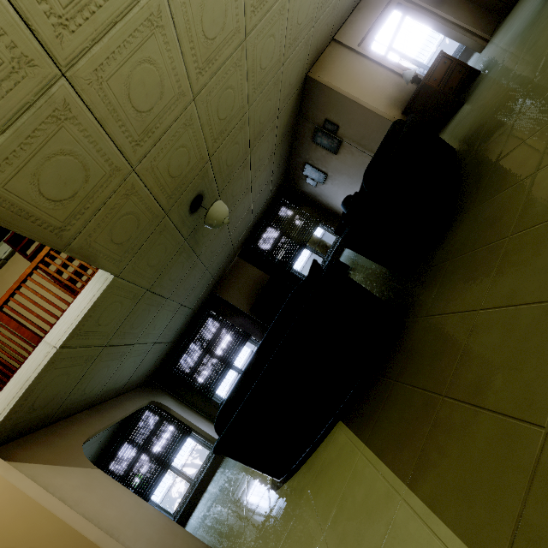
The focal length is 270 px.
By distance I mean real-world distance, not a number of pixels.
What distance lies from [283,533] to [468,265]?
2366 millimetres

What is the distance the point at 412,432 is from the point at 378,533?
1.54 ft

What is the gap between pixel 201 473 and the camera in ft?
23.7

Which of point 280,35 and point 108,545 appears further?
point 280,35

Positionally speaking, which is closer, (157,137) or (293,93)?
(157,137)

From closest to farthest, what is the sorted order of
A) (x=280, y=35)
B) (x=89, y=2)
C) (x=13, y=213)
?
(x=89, y=2)
(x=13, y=213)
(x=280, y=35)

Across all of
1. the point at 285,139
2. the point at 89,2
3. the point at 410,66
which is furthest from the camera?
the point at 410,66

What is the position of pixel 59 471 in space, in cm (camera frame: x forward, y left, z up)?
(330, 258, -238)

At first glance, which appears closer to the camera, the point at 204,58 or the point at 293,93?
the point at 204,58

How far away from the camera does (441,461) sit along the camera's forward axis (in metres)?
1.17

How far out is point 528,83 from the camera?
2588mm

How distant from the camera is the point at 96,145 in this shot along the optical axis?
7.09ft

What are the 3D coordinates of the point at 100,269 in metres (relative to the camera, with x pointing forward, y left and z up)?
(3.03, 1.92, 0.05)

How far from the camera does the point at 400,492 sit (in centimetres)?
128

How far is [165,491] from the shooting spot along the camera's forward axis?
40.8 feet

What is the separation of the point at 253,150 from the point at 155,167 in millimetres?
2647

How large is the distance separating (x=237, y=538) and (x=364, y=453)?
2.33 meters

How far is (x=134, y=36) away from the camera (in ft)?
6.43

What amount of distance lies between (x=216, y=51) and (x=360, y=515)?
392cm

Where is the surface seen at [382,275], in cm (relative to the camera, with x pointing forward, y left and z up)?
(346, -137, -2)

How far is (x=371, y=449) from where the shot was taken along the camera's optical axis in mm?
1664

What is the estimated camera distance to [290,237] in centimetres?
888

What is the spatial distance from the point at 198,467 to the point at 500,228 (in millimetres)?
15252
